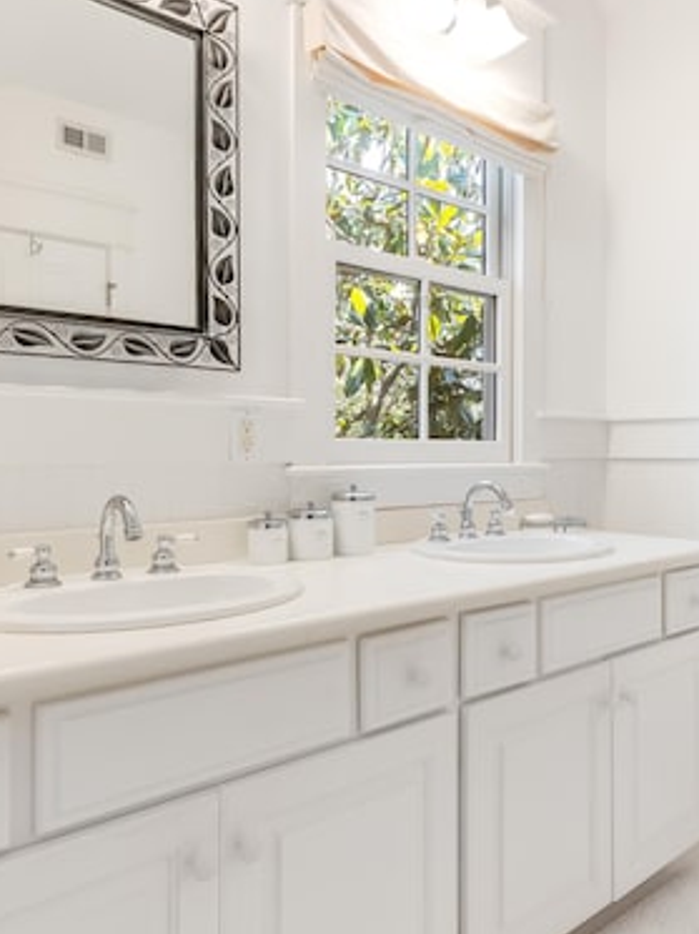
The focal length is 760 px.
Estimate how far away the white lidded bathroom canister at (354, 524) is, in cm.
169.5
